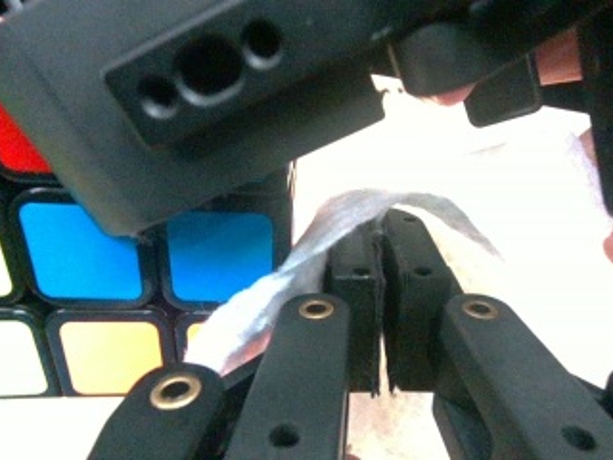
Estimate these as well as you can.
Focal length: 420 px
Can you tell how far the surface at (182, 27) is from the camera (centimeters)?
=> Roughly 3.4 cm.
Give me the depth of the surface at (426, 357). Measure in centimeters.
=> The camera is 9.0 cm from the surface at (426, 357).
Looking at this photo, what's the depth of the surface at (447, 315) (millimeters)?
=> 79 mm from the camera.
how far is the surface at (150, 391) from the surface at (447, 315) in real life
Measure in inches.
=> Somewhere around 2.1 in.
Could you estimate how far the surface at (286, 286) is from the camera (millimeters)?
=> Maybe 93 mm.
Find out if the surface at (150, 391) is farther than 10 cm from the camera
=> No
